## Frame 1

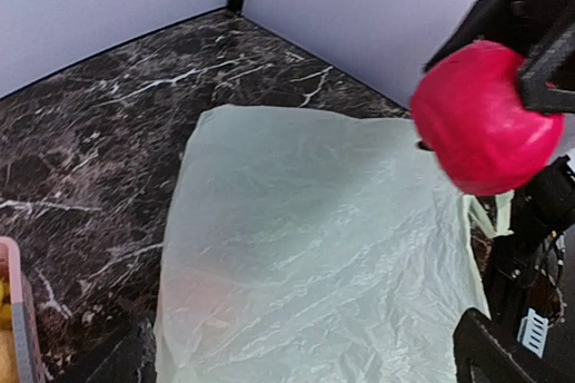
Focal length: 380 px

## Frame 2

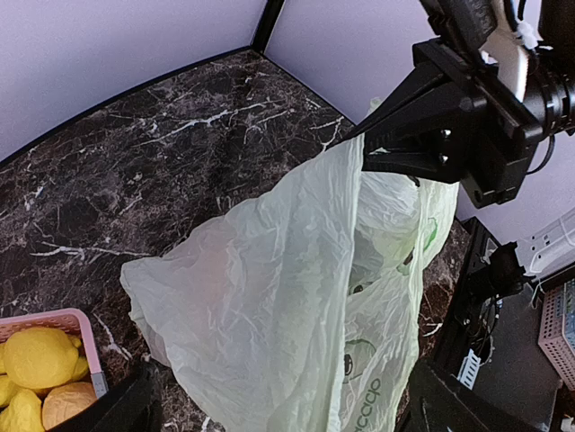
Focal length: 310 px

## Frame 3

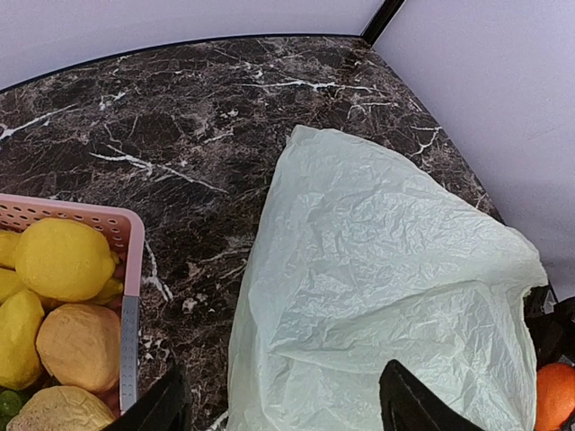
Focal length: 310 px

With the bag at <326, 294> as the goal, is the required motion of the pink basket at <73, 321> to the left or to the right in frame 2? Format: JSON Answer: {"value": "right"}
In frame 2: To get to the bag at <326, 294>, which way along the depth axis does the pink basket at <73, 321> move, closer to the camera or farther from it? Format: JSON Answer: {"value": "closer"}
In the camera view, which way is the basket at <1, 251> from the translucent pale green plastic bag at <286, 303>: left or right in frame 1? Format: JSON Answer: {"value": "left"}
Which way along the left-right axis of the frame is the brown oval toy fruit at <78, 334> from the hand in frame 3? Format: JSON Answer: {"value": "left"}
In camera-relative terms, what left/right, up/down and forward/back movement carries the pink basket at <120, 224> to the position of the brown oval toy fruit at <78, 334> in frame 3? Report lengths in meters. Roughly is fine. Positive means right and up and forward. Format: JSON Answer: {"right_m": -0.02, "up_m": -0.08, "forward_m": -0.05}
